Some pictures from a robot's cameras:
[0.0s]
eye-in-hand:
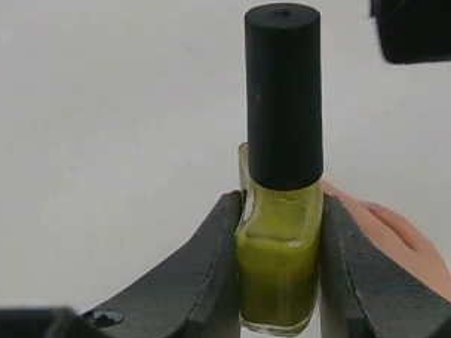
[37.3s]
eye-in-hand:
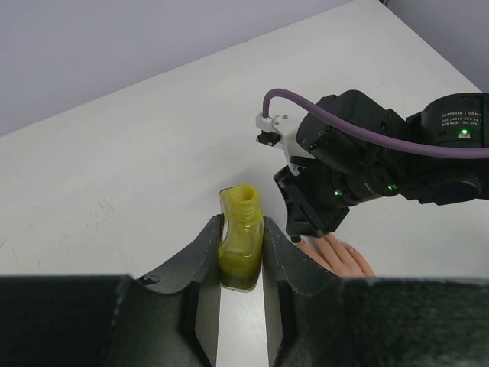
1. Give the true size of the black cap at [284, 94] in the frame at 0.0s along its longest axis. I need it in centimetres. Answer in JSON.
{"value_cm": 3.7}
